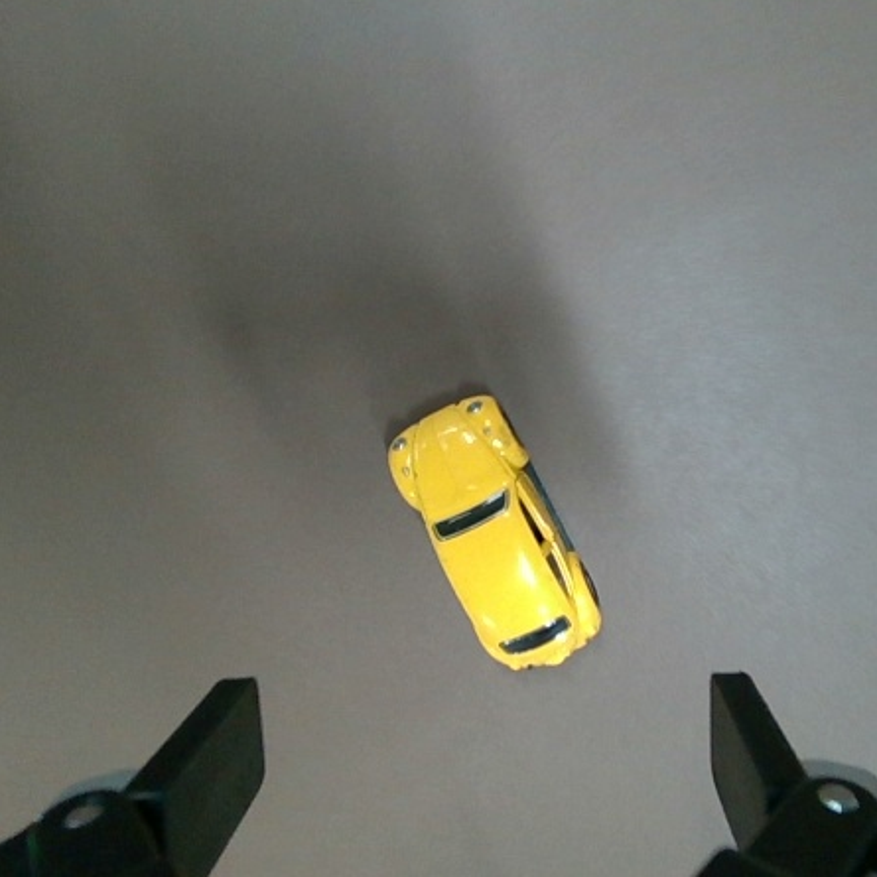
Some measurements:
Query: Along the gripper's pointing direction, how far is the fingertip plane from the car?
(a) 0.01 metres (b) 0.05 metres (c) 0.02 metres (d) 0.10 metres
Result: (d)
